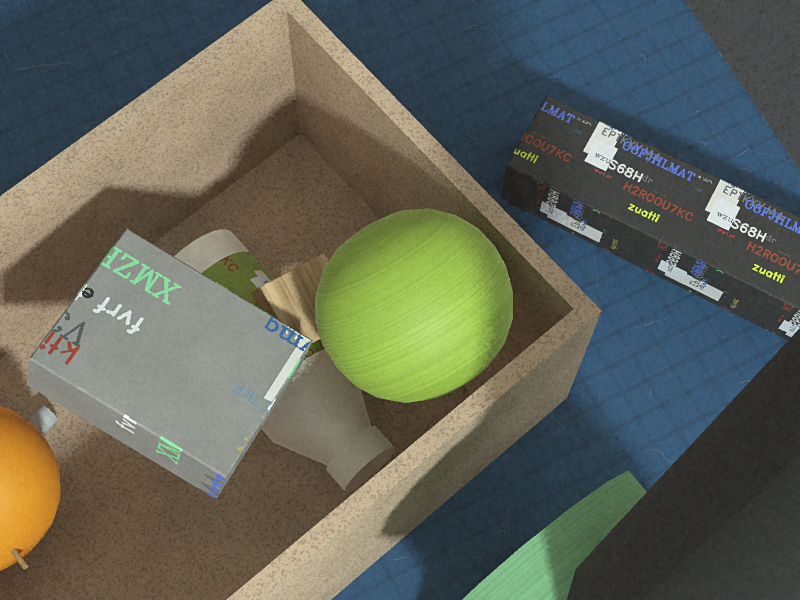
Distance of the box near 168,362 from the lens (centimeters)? 59.7 cm
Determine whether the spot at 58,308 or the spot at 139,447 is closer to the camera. the spot at 139,447
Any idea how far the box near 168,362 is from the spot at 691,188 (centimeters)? 27.2 cm
